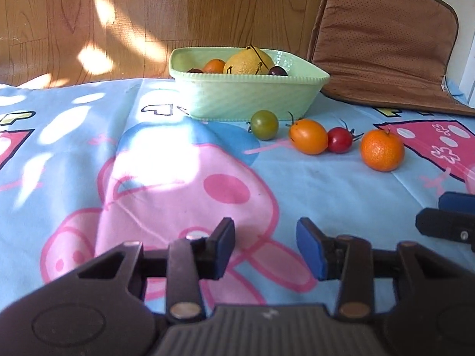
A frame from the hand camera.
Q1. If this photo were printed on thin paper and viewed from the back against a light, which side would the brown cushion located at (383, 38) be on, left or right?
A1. Left.

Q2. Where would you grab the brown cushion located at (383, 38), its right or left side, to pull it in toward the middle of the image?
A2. Left.

